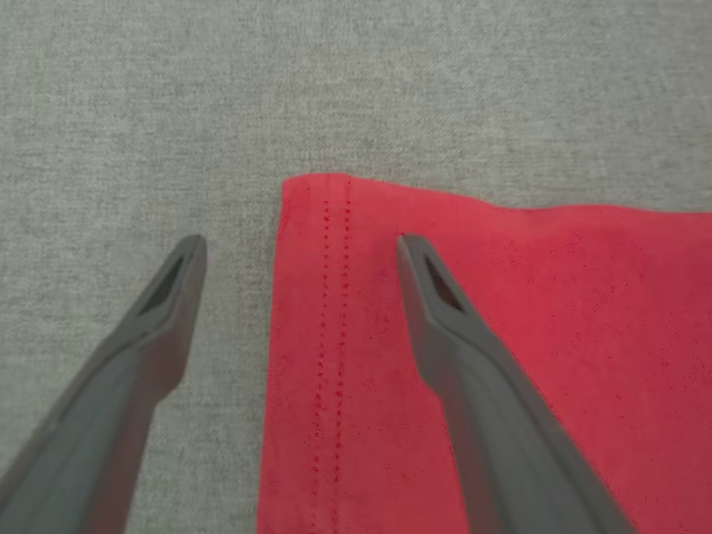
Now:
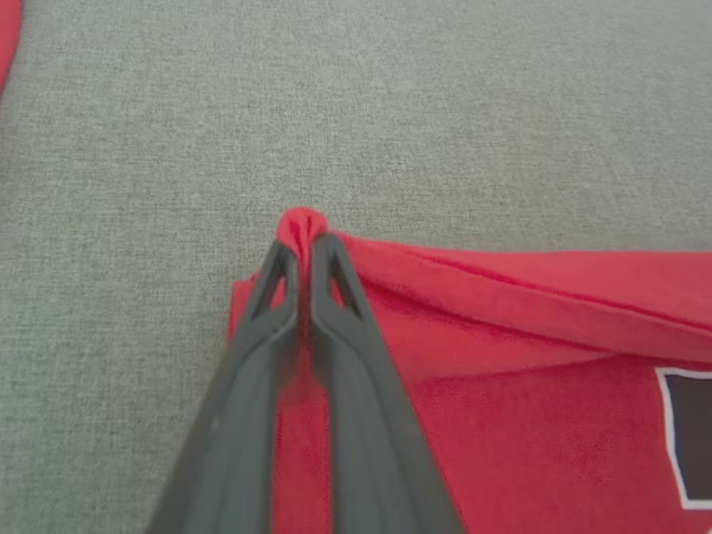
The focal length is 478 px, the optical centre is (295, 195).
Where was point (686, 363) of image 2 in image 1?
out of view
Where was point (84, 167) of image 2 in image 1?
[54, 322]
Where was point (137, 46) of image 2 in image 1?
[118, 79]
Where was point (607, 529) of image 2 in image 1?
out of view
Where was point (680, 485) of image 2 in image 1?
out of view
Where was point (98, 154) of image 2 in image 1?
[71, 298]
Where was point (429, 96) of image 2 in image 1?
[580, 147]
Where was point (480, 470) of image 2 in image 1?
out of view
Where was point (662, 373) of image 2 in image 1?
out of view
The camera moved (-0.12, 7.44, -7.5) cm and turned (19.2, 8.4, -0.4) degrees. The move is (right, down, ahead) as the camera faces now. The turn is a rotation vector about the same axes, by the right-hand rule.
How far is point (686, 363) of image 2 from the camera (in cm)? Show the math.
Same point in image 1: out of view, so can't triangulate
Depth: about 15.6 cm
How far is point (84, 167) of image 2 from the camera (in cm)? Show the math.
Same point in image 1: (54, 322)
Lens distortion: small
With the camera's turn undone = (54, 322) rotated by (-19.2, -8.4, 0.4) degrees = (-99, 542)
Shift in y = 542 - 167 = 375 px
Pixels from centre = 542 - 195 = 347 px
Depth = (focal length * move down - pixels from centre * move ahead) / shift = (478 * 7.44 - 347 * (-7.5)) / 375 = (3556.32 - (-2602.5)) / 375 = 6158.82 / 375 = 16.4 cm
